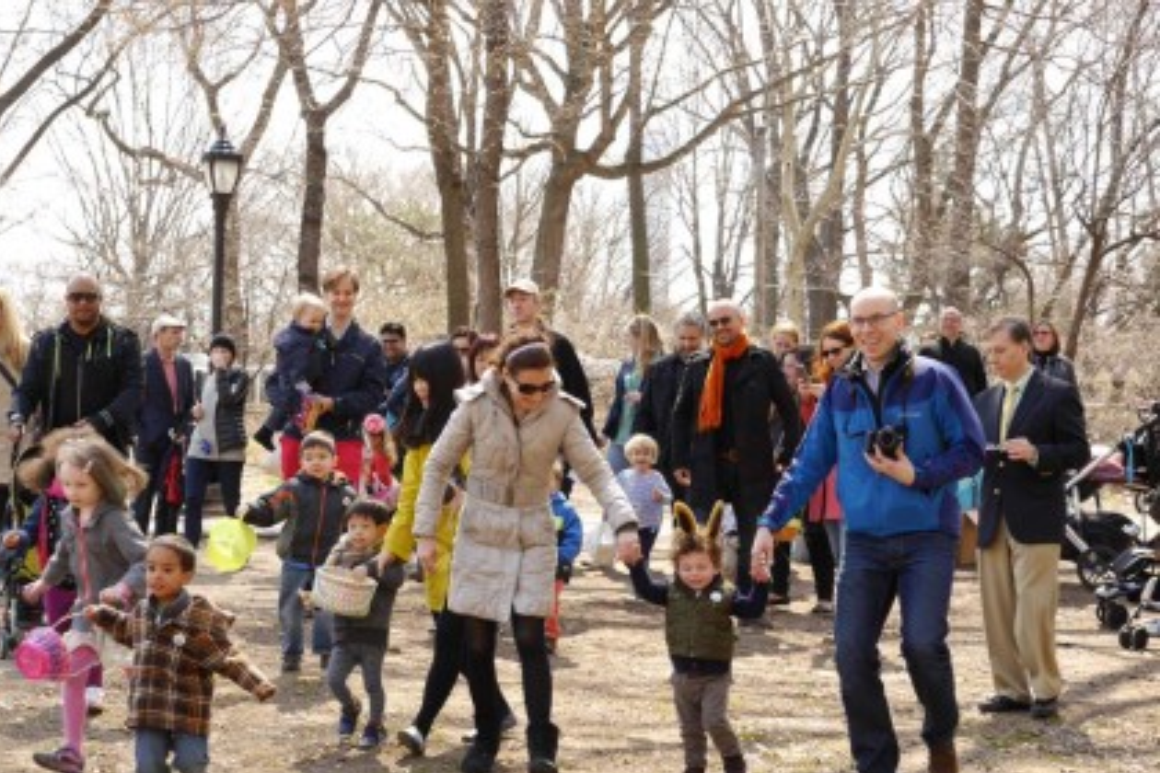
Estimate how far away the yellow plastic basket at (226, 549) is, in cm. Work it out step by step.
Edges: (228, 516), (228, 573)
Actual span ≈ 27.7 cm
Span in the image = 573 − 516 = 57 px
Focal length ≈ 2030 px
Depth = focal length × actual span / span in the image = 2030 × 27.7 / 57 = 986.5 cm
